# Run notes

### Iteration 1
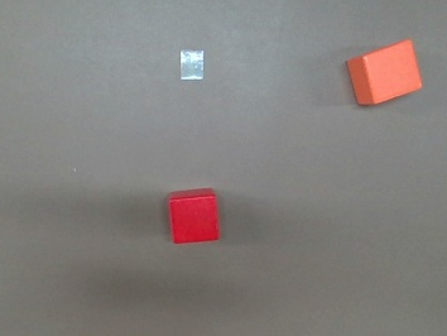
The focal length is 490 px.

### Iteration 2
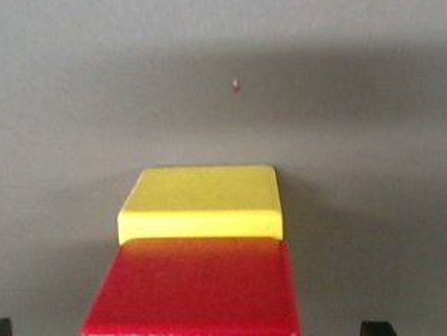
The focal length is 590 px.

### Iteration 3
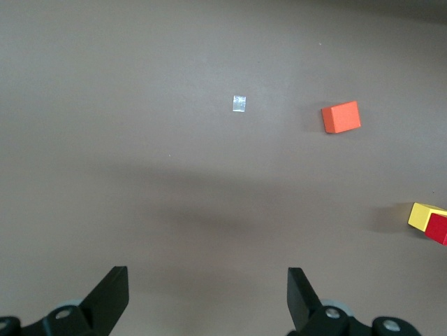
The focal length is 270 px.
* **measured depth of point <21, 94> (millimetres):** 522
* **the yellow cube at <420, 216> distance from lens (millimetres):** 554
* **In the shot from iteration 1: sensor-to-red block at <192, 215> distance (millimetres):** 514
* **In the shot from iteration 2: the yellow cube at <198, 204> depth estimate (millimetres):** 188
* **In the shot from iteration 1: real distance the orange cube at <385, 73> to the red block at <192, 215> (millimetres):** 236
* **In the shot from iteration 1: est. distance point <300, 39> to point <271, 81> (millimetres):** 51
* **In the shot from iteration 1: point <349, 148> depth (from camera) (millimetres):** 565
